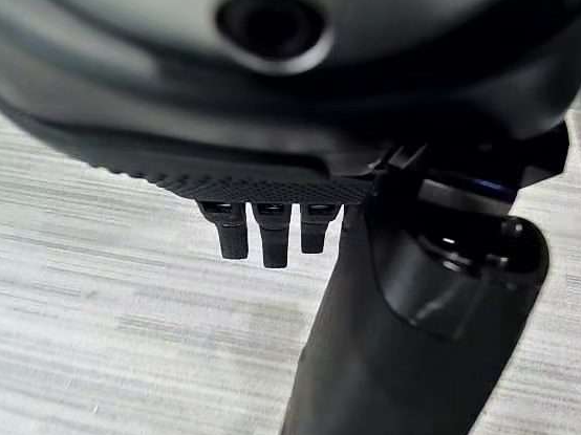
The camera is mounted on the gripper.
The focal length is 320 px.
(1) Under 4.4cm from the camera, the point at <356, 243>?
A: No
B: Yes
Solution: A
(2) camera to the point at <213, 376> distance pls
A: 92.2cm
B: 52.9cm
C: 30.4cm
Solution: B
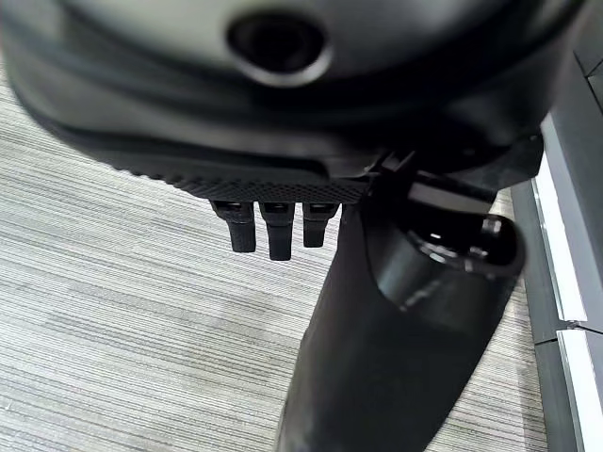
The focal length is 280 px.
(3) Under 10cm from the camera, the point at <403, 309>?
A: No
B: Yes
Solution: B
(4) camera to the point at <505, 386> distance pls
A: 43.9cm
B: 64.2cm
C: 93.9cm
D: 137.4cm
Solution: B
